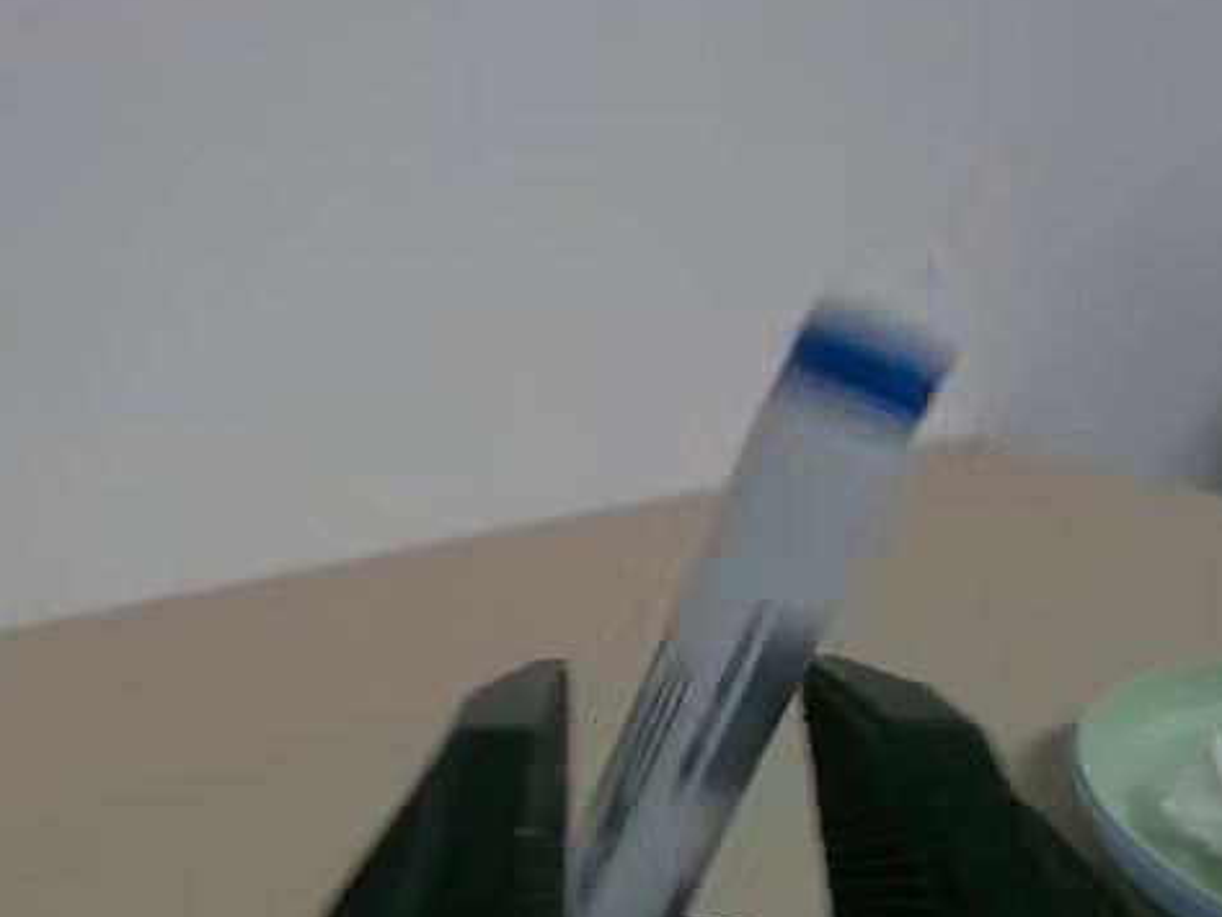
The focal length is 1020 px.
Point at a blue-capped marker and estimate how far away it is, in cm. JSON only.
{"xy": [807, 497], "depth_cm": 9.6}
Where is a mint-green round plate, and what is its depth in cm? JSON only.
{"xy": [1140, 734], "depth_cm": 36.8}
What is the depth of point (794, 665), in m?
0.10
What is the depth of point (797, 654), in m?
0.10
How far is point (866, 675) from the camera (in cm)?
9.8
